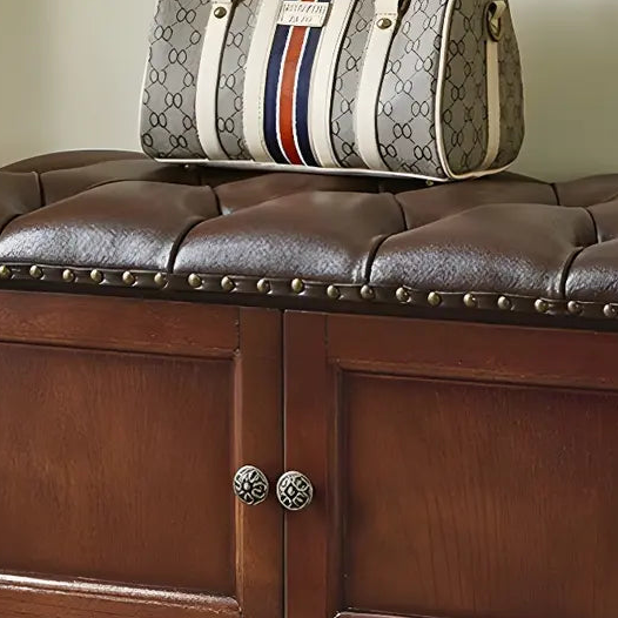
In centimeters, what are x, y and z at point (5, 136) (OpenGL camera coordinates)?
(-39, 22, -557)

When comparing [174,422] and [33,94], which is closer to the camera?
[174,422]

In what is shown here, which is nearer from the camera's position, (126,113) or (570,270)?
(570,270)

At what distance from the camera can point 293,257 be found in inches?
170

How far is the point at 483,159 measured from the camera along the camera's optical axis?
4755 millimetres

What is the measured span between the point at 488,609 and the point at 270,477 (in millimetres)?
274

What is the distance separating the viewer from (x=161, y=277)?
4.43 meters

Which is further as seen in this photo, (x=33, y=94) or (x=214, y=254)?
(x=33, y=94)

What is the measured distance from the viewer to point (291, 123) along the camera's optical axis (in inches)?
186

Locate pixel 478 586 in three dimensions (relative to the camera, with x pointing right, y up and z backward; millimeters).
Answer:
(171, -280, -4364)

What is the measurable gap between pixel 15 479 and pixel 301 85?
0.53 meters

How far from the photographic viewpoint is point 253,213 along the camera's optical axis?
443cm

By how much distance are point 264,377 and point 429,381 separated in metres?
0.19

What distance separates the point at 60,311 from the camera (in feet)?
15.0

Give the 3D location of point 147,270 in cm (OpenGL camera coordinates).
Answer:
(-16, 4, -443)

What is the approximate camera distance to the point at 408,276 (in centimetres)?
423

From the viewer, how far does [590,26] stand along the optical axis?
5.04 m

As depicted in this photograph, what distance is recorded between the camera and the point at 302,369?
4.41m

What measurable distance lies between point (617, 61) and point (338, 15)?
0.46 meters

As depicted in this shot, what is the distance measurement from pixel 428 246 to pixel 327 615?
451mm

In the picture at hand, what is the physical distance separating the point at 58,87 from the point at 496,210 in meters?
1.26
